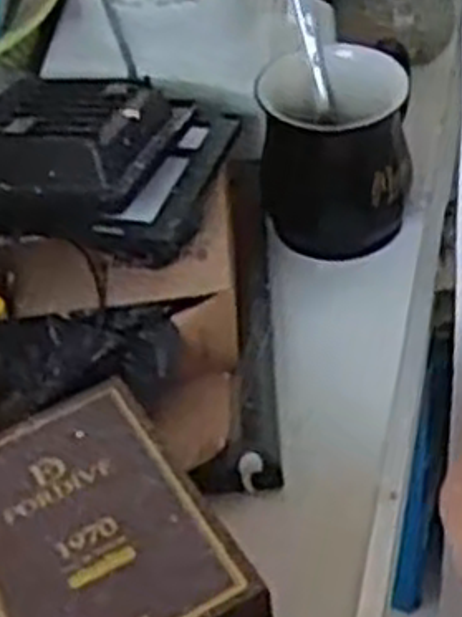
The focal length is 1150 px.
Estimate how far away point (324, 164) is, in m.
0.61
